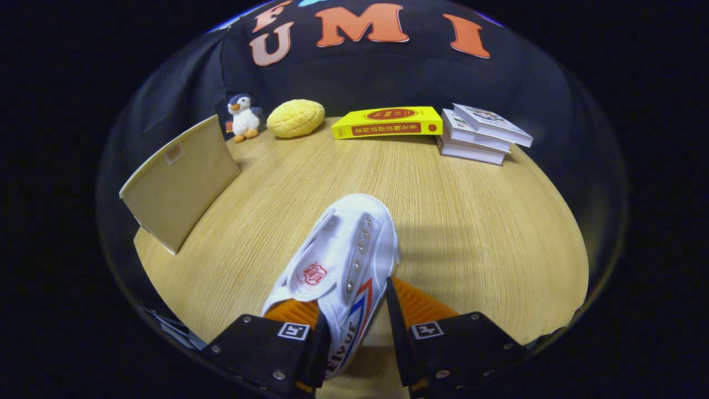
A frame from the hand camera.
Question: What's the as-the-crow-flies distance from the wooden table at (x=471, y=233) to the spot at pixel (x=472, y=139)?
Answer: I'd say 24.9 cm.

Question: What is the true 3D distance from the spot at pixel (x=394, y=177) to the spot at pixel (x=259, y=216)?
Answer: 22.5 cm or so.

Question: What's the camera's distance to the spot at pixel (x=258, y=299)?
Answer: Its depth is about 15.3 cm.

